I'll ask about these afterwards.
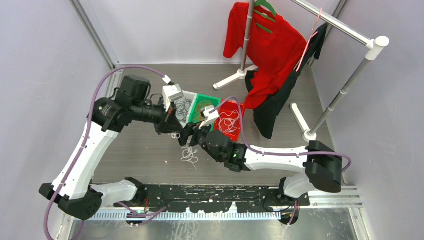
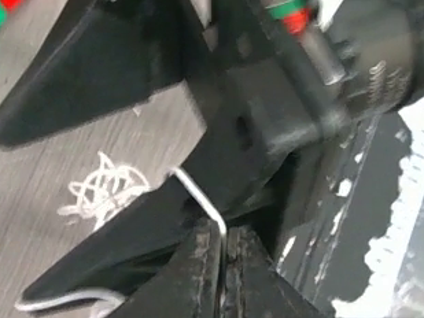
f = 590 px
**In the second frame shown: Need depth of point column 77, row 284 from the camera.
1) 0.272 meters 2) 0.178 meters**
2) 0.178 meters

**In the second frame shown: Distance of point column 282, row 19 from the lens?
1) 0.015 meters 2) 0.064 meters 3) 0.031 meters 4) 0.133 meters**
4) 0.133 meters

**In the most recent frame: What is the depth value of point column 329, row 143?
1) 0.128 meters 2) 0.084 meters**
1) 0.128 meters

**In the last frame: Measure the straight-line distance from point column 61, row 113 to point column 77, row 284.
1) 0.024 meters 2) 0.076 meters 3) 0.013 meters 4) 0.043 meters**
2) 0.076 meters

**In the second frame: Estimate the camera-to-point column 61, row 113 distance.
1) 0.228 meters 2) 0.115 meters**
1) 0.228 meters

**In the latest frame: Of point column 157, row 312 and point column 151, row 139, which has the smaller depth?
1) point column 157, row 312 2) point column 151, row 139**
1) point column 157, row 312

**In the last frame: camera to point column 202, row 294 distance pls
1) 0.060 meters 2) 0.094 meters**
2) 0.094 meters

